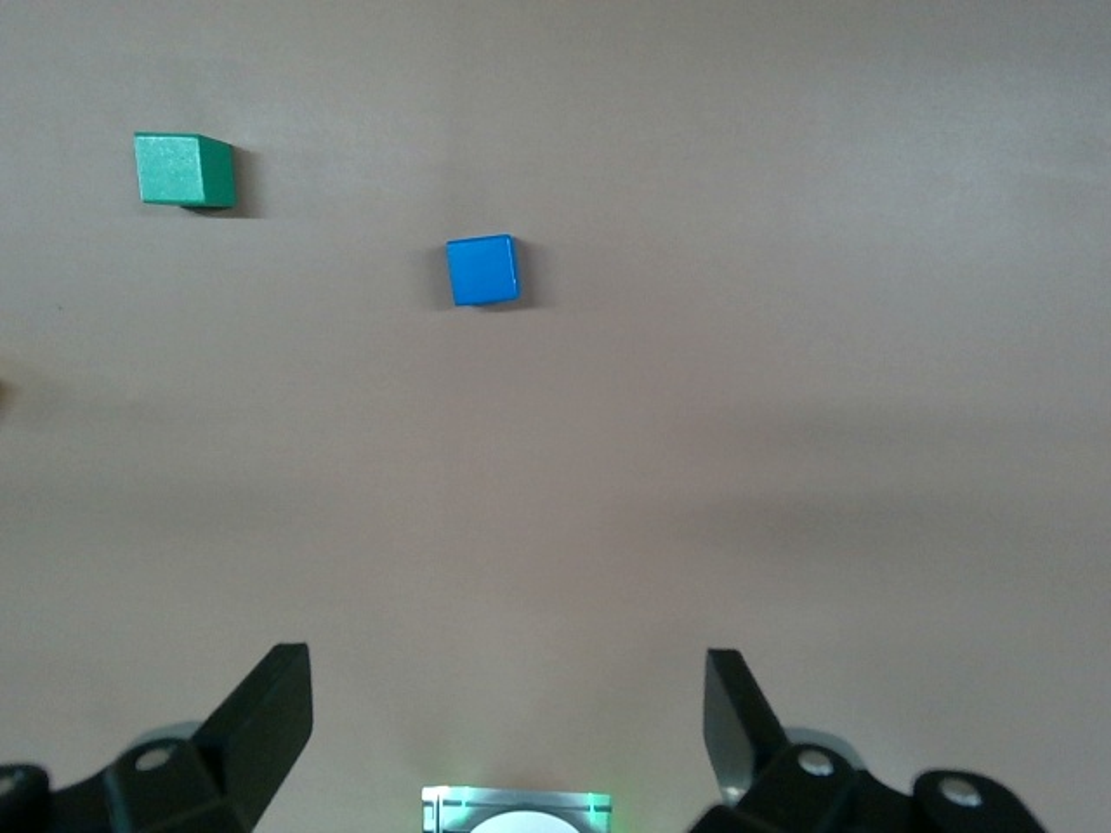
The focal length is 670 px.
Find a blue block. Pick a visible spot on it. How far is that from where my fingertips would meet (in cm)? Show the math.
Where the fingertips would meet: pixel (515, 663), depth ≈ 16.4 cm
Blue block: pixel (479, 261), depth ≈ 51.8 cm
Forward = object depth − fingertip depth = 51.8 − 16.4 = 35.4 cm
Right of the fingertips ≈ -5.1 cm
Down from the fingertips ≈ -18.2 cm
Straight-line distance = √(forward² + right² + down²) = √(35.4² + (-5.1)² + (-18.2)²) = 40.1 cm
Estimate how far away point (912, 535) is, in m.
0.622
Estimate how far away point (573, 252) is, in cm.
55.9
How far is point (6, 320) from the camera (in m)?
0.570
